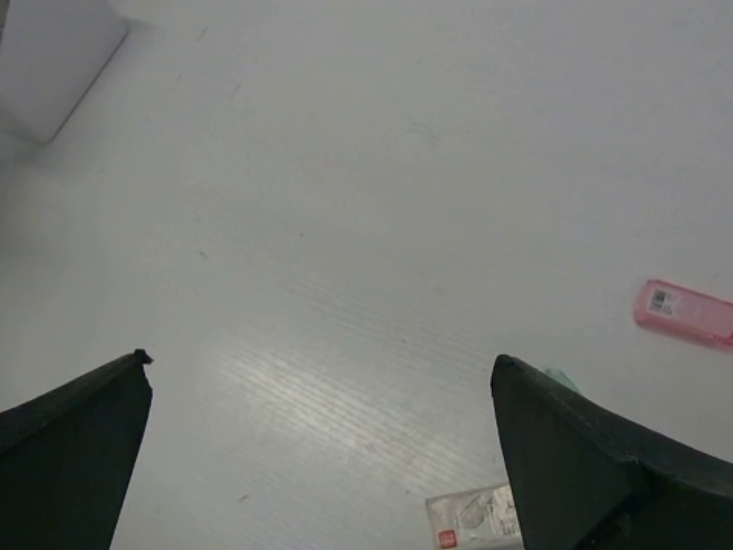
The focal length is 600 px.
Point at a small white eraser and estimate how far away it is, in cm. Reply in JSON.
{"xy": [475, 520], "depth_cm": 30.6}
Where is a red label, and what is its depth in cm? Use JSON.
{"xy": [448, 538], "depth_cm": 30.6}
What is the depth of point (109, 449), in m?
0.125
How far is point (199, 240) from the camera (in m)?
0.448
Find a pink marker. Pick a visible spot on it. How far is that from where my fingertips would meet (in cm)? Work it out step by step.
Where the fingertips would meet: at (318, 370), depth ≈ 14.9 cm
Pink marker: at (669, 309), depth ≈ 32.0 cm
Ahead = object depth - fingertip depth = 32.0 - 14.9 = 17.1 cm
Right of the fingertips ≈ 18.2 cm
Down from the fingertips ≈ -1.1 cm
Distance = √(ahead² + right² + down²) = √(17.1² + 18.2² + (-1.1)²) = 25.0 cm
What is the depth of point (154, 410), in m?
0.400
